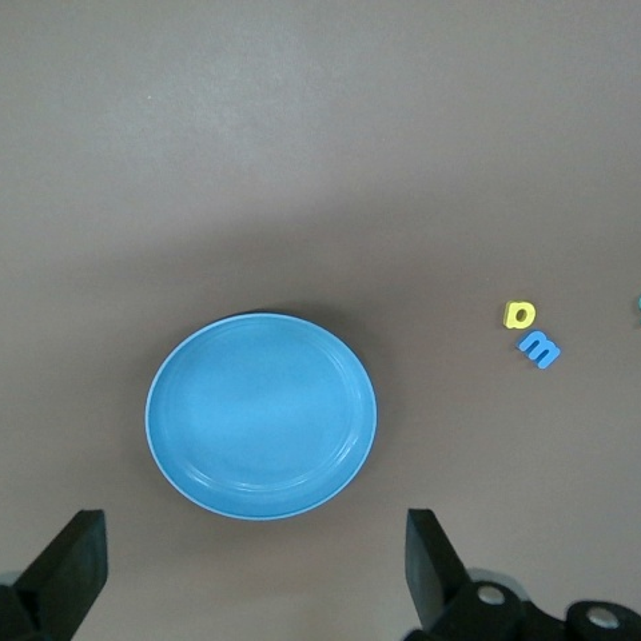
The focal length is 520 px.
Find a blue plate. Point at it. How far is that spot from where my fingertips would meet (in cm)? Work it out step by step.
Where the fingertips would meet: at (257, 522), depth ≈ 16.4 cm
Blue plate: at (263, 414), depth ≈ 46.3 cm
Ahead = object depth − fingertip depth = 46.3 − 16.4 = 29.9 cm
Right of the fingertips ≈ -1.3 cm
Down from the fingertips ≈ 1.7 cm
Distance = √(ahead² + right² + down²) = √(29.9² + (-1.3)² + 1.7²) = 30.0 cm
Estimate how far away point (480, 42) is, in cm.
38.9
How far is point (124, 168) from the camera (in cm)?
39.8
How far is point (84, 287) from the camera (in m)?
0.42
